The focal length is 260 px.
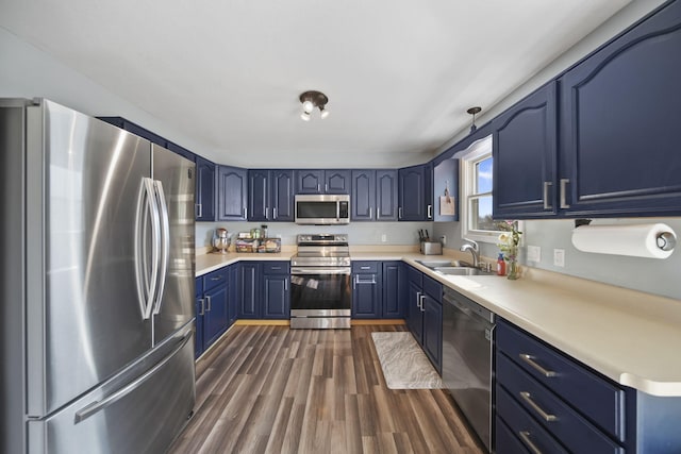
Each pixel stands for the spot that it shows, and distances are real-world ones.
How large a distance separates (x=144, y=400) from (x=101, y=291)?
25.0 inches

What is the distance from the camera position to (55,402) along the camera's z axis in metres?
0.93

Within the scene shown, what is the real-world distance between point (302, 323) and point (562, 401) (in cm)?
269

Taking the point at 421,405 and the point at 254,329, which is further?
the point at 254,329

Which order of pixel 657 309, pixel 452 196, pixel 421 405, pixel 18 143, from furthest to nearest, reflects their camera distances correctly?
pixel 452 196 → pixel 421 405 → pixel 657 309 → pixel 18 143

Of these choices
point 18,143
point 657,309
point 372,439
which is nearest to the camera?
point 18,143

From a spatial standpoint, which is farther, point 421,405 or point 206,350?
point 206,350

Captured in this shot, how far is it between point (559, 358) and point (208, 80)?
8.35 feet

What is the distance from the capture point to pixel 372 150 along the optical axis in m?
3.79

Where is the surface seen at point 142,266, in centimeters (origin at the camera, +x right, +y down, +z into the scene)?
(-97, 19, 126)

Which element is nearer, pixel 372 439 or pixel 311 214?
pixel 372 439

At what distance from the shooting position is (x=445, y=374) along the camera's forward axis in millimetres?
2023

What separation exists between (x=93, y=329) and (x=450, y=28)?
2.17 metres

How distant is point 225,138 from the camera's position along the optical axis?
3.26 metres

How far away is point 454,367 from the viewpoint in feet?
6.08

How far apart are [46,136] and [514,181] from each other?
87.3 inches

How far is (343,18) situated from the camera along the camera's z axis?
131 cm

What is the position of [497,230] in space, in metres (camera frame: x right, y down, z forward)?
(1.51, 0.03, 2.48)

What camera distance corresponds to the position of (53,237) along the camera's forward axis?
0.91 m

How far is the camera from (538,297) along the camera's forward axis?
1446mm

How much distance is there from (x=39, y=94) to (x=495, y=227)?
143 inches

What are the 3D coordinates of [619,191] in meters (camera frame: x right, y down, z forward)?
(1.08, -0.14, 1.00)

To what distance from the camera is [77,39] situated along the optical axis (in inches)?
58.8
